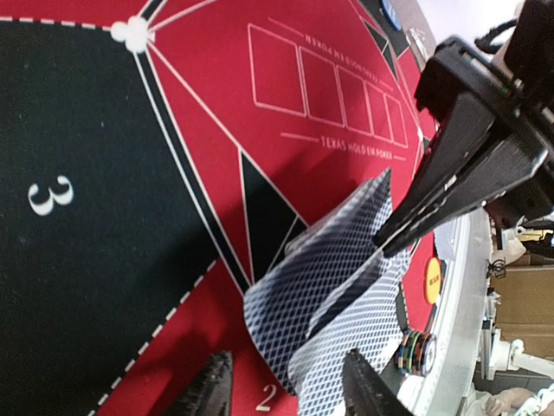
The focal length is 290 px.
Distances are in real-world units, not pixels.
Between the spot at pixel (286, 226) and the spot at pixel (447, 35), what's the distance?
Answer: 66.7 cm.
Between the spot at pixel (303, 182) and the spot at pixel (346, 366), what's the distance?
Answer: 8.6 cm.
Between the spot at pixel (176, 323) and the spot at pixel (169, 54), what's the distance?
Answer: 9.8 cm.
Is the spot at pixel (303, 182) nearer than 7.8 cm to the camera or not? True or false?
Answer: False.
